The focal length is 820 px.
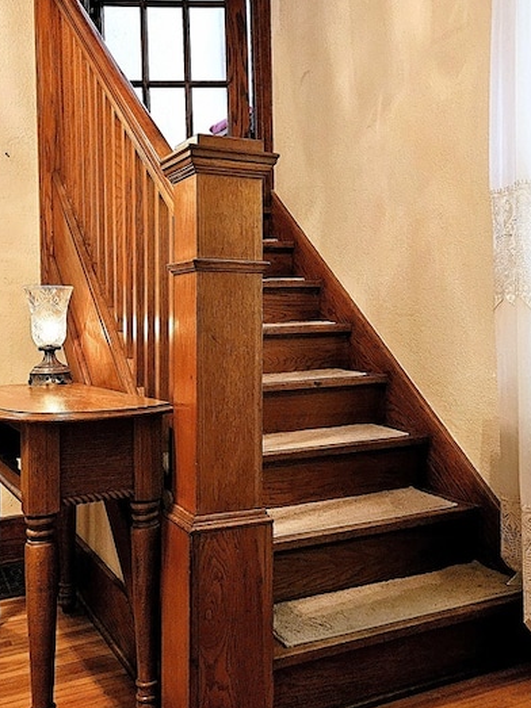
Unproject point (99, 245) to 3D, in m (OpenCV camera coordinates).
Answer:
(-0.54, -0.36, 2.69)

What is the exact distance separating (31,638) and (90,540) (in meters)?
0.89

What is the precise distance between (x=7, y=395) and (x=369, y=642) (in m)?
1.19

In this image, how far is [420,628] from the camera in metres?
2.16

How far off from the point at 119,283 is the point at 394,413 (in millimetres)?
1109

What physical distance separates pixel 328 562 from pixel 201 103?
243 cm

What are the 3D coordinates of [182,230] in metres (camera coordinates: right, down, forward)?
(-0.19, -0.28, 1.87)

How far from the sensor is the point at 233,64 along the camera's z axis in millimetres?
3907

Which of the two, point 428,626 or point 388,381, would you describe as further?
point 388,381

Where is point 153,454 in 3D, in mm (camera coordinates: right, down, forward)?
(-271, 242, 2037)

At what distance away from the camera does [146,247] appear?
7.11 feet

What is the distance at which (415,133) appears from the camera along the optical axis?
9.13ft

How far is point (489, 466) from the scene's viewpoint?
8.37 feet

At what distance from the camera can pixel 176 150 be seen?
72.5 inches

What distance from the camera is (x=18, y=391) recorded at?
2.47 meters

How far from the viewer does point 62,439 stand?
6.45 ft

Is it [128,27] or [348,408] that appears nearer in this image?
[348,408]

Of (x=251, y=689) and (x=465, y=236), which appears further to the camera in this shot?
(x=465, y=236)

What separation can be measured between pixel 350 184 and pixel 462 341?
3.08 ft

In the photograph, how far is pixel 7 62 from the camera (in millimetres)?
3236

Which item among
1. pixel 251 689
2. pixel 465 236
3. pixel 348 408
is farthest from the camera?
pixel 348 408

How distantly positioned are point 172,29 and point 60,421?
2.60m

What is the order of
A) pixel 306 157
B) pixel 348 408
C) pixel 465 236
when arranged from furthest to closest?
pixel 306 157 → pixel 348 408 → pixel 465 236
